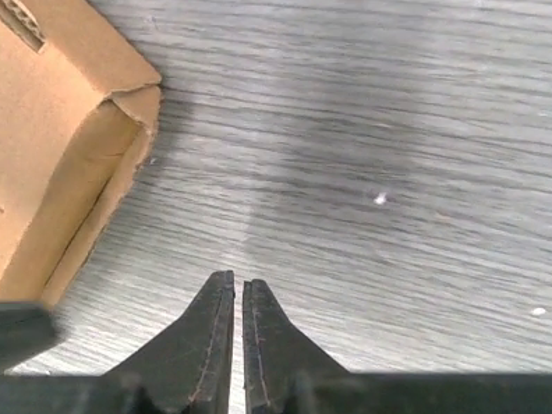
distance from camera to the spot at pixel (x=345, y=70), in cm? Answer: 13.8 cm
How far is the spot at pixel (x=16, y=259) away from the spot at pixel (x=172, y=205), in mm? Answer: 50 mm
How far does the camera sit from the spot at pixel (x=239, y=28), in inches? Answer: 5.7 in
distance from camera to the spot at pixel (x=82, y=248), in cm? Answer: 17.0 cm
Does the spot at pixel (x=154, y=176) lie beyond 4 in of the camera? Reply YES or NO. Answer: YES
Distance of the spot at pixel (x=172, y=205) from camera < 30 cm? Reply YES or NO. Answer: YES
